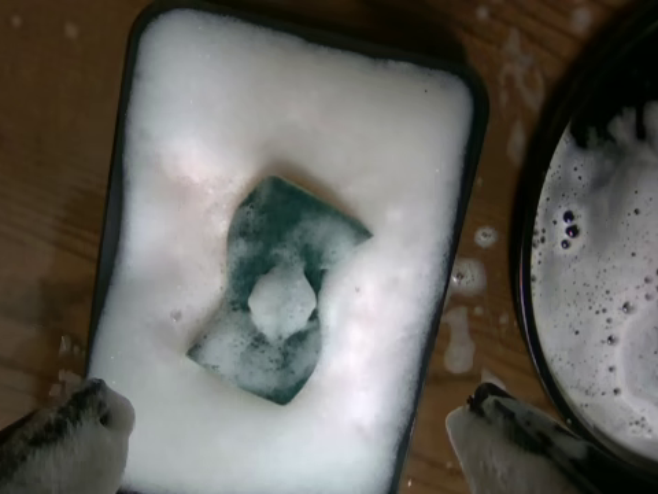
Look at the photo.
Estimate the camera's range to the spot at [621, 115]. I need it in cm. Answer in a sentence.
The range from the camera to the spot at [621, 115] is 29.3 centimetres.
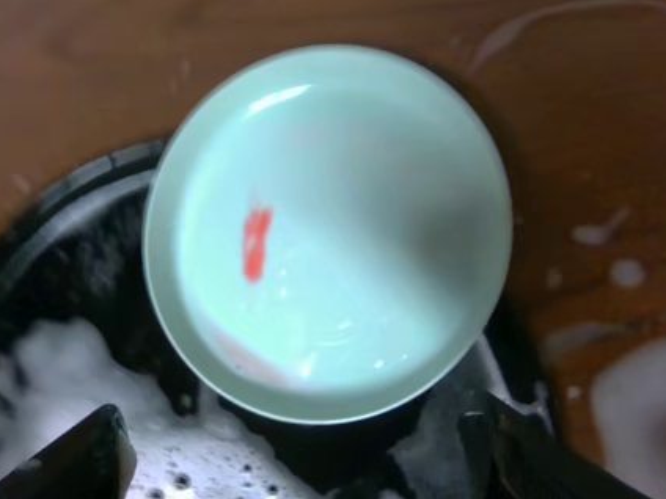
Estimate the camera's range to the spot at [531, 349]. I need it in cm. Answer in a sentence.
The range from the camera to the spot at [531, 349] is 25.5 centimetres.
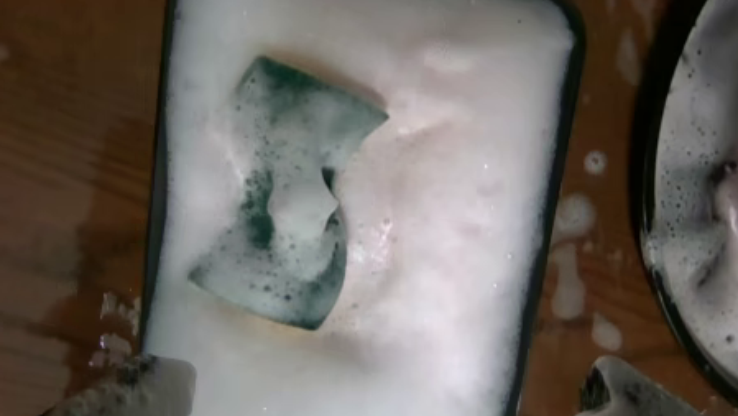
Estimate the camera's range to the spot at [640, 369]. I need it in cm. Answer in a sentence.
The range from the camera to the spot at [640, 369] is 32.3 centimetres.
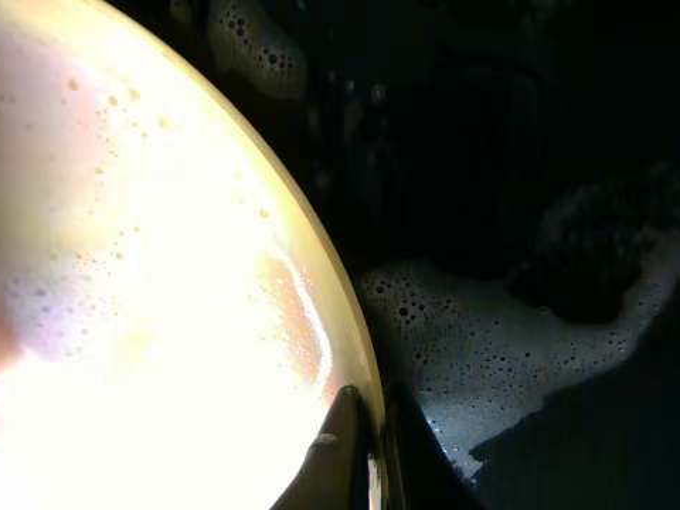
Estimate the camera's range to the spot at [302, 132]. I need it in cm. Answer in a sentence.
The range from the camera to the spot at [302, 132] is 9.2 centimetres.
